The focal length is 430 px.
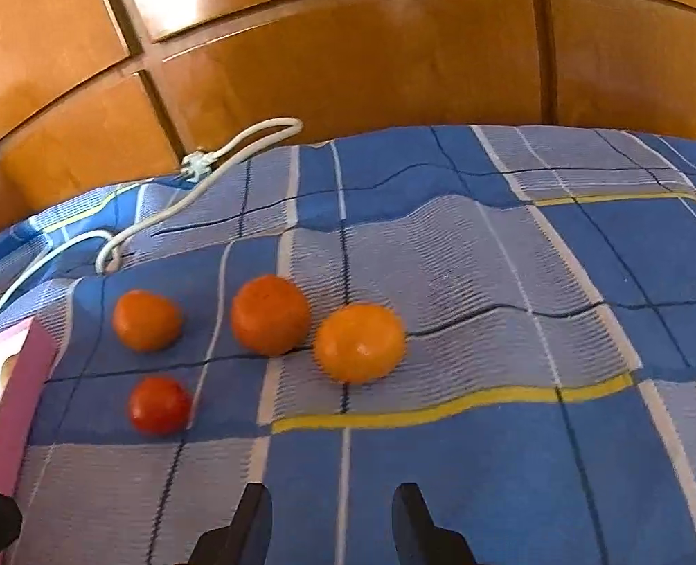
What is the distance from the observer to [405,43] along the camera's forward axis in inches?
14.39

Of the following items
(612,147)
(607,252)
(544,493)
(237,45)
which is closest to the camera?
(544,493)

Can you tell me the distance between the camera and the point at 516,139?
352mm

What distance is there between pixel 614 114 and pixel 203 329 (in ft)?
1.538

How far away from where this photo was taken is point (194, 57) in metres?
0.365

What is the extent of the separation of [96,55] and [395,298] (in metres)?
0.400

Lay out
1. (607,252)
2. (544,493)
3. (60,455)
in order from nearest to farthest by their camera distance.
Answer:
(544,493) < (60,455) < (607,252)

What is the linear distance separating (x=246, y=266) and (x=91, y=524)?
0.174 m

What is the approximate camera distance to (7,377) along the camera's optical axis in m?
0.194

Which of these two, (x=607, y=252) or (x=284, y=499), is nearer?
(x=284, y=499)

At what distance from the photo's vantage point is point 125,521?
0.145 metres

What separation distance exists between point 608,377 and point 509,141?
257 millimetres

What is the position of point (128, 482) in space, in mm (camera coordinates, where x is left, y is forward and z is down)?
(103, 162, 88)

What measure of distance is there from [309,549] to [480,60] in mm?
428

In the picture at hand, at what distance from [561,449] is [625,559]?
0.166ft

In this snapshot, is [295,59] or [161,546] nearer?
[161,546]

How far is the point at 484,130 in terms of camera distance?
36.6 centimetres

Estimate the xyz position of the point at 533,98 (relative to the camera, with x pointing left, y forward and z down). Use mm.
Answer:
(-191, 391, -204)

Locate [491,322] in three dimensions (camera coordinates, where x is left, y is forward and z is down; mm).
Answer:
(-68, 193, 17)

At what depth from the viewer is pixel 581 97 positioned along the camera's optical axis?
382 mm

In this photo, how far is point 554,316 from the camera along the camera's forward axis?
19.0 cm

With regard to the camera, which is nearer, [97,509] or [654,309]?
[97,509]

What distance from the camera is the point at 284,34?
1.174ft
